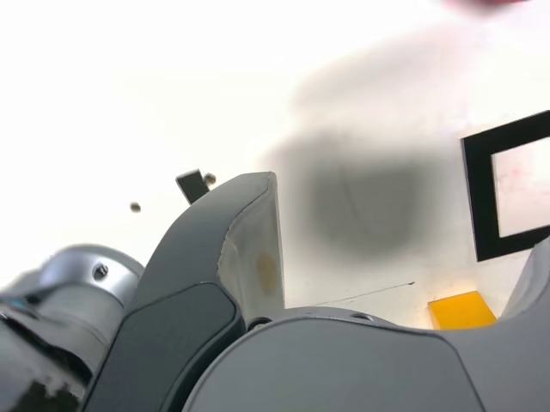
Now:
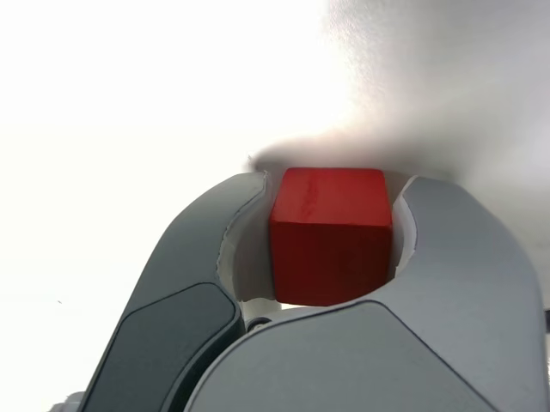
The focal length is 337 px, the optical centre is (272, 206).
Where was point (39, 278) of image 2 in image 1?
[96, 44]
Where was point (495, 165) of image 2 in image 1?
out of view
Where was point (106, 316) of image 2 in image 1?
[162, 108]
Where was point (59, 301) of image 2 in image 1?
[108, 84]
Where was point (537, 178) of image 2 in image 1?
out of view
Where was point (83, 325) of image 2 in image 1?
[124, 126]
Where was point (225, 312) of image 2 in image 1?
on the gripper
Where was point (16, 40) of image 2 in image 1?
out of view
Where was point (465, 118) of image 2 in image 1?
out of view
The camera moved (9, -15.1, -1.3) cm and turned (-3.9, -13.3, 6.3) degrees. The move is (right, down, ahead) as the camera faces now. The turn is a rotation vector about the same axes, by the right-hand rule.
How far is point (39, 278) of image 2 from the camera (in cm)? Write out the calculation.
Same point in image 1: (96, 44)
Lens distortion: small
With the camera's turn undone = (96, 44) rotated by (3.9, 13.3, -6.3) degrees = (166, 47)
Parallax in y = 47 − 278 = -231 px
Pixels from centre = 47 − 206 = -159 px
Depth = (focal length × move down − pixels from centre × move ahead) / parallax = (337 × (-15.1) − (-159) × (-1.3)) / (-231) = (-5088.7 − 206.7) / (-231) = -5295.4 / (-231) = 22.9 cm
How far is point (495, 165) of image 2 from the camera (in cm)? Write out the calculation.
Same point in image 1: out of view, so can't triangulate
Depth by eye ≈ 12.3 cm
